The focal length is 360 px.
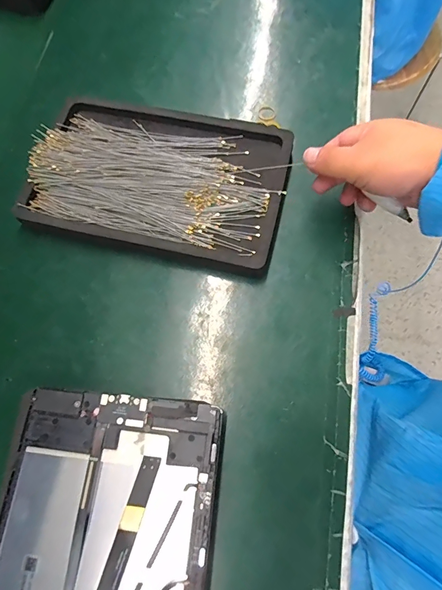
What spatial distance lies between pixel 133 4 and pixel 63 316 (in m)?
0.416

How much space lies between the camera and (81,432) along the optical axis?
0.902 feet

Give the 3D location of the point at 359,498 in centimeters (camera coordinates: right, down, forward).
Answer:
(12.2, 18.0, 32.2)

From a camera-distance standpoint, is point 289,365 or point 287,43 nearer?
point 289,365

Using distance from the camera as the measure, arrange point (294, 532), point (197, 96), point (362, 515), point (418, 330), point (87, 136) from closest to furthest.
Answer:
point (294, 532) < point (362, 515) < point (87, 136) < point (197, 96) < point (418, 330)

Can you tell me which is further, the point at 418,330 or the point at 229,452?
the point at 418,330

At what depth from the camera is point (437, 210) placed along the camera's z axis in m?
0.259

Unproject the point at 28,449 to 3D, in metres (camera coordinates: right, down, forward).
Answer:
(-0.144, 0.115, 0.272)

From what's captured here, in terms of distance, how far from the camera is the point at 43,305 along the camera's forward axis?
34.0 centimetres

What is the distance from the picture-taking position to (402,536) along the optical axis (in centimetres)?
25.7

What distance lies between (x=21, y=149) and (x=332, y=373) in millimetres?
400

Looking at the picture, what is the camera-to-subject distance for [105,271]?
343mm

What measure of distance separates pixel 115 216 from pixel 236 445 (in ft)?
0.756

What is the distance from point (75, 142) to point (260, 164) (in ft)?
0.613

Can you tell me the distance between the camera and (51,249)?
1.162 feet

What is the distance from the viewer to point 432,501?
0.254 meters

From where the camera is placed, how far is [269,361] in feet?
1.032

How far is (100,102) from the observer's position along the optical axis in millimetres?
387

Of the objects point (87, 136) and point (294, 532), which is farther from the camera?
point (87, 136)

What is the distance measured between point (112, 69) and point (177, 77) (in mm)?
81

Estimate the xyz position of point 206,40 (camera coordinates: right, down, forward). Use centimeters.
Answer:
(-1.8, -30.7, 43.8)

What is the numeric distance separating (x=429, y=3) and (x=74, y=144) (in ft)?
2.445

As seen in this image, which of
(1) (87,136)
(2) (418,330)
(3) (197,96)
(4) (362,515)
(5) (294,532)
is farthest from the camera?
(2) (418,330)
